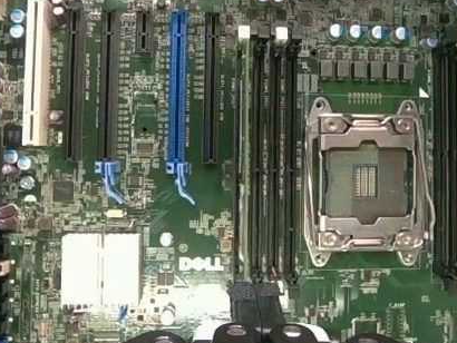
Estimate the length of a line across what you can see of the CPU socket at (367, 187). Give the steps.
Actual span ≈ 8.4 cm
Opposite edges: (367, 115), (368, 251)
Span in the image = √((368 − 367)² + (251 − 115)²) = 136 px
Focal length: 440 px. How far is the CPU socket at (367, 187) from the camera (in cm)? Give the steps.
Distance = focal length × actual span / span in the image = 440 × 8.4 / 136 = 27.2 cm
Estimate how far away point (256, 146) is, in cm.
27.0
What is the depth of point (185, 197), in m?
0.259
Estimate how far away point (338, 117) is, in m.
0.271
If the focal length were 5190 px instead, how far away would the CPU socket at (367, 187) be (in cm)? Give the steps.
Distance = focal length × actual span / span in the image = 5190 × 8.4 / 136 = 320.6 cm
